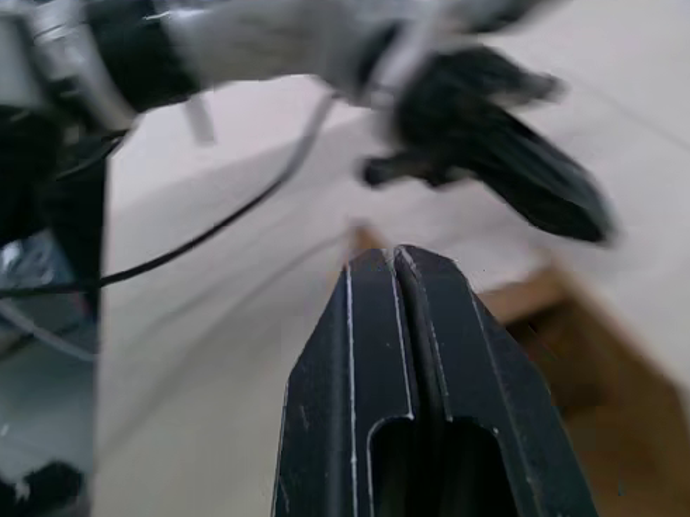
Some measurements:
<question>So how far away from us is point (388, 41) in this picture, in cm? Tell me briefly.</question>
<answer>The z-distance from the camera to point (388, 41) is 24.6cm.</answer>
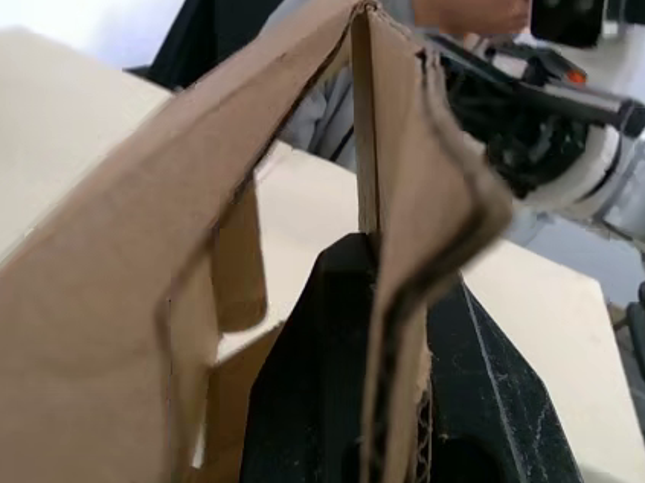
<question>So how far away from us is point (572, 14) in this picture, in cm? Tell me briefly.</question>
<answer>The z-distance from the camera to point (572, 14) is 25.2cm.</answer>
